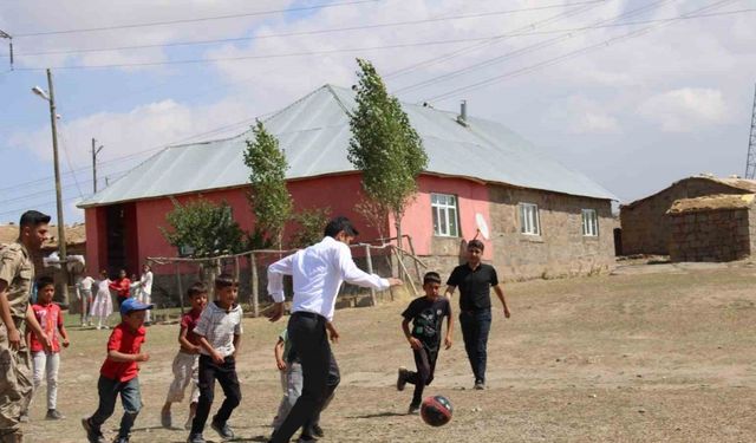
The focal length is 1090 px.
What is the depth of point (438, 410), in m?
9.859
